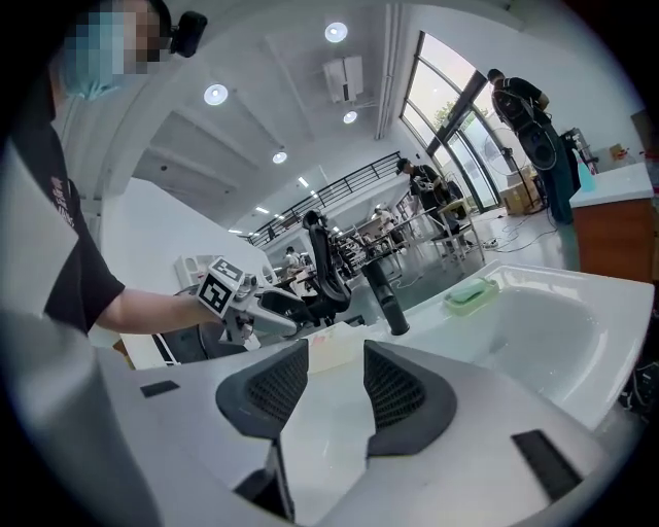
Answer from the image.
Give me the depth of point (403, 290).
About 178 cm.
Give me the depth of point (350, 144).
About 551 cm.
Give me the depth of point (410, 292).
About 163 cm.
